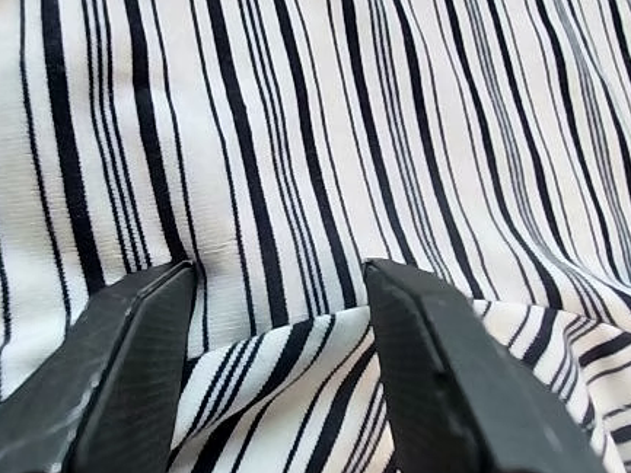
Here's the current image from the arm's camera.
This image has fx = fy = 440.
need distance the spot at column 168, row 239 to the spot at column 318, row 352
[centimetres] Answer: about 4.2 cm
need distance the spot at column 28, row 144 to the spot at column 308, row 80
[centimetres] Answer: about 7.1 cm
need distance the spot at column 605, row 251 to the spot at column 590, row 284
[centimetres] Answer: about 2.3 cm
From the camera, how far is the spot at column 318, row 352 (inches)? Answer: about 3.8 in
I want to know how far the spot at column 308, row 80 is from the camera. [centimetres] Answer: about 12.3 cm
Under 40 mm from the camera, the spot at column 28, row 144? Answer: nope
